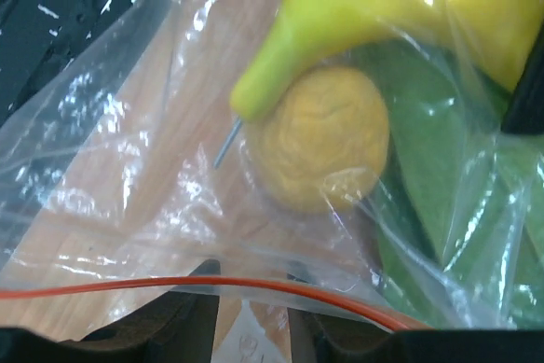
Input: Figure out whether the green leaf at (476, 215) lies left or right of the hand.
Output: right
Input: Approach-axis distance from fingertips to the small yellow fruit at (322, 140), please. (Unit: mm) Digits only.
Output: 33
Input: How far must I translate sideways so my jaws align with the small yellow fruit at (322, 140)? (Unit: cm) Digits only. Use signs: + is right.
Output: 2.8
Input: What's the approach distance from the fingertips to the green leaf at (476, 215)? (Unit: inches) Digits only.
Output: 0.9
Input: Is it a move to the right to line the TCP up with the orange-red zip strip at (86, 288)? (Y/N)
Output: N.
